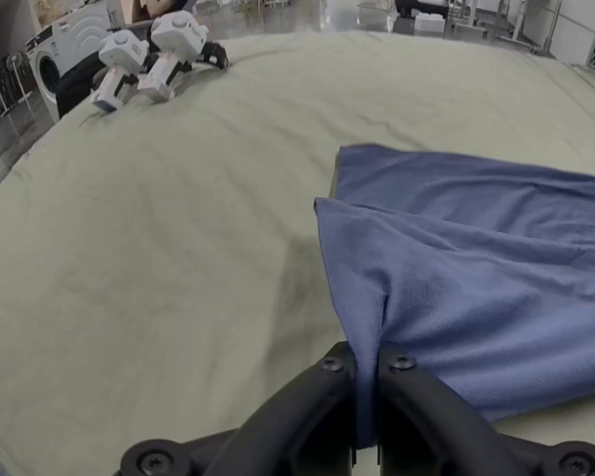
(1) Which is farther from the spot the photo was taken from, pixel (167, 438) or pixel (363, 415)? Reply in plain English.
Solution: Of pixel (167, 438) and pixel (363, 415), the one farther from the camera is pixel (167, 438).
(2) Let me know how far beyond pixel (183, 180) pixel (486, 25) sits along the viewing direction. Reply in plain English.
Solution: Depth-wise, pixel (486, 25) exceeds pixel (183, 180) by 233 cm.
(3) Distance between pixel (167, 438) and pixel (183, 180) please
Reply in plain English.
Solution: The Euclidean distance from pixel (167, 438) to pixel (183, 180) measures 30 cm.
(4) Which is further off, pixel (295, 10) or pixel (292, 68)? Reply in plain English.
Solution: Given pixel (295, 10) and pixel (292, 68), the farther one from the lens is pixel (295, 10).
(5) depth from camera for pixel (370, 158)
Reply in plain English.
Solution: Pixel (370, 158) lies at roughly 33 cm from the camera.
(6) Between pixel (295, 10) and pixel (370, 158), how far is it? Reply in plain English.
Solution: From pixel (370, 158) to pixel (295, 10) it is 471 cm.
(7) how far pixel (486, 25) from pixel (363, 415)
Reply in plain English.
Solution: The distance separating pixel (486, 25) and pixel (363, 415) is roughly 468 cm.
